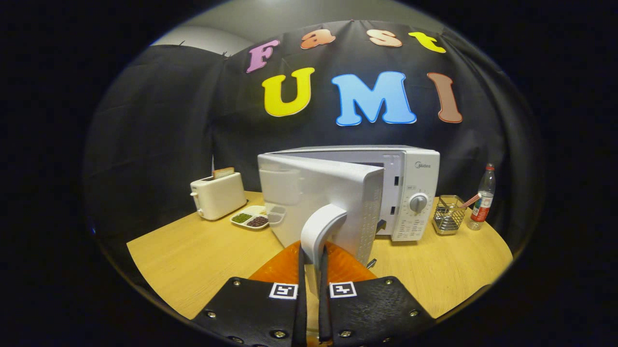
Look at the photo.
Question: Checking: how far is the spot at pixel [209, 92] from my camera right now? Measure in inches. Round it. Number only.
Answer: 29

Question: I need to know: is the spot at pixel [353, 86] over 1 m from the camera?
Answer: No.

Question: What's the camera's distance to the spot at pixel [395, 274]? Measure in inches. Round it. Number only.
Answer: 9

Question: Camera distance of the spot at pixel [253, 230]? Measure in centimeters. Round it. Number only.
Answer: 44

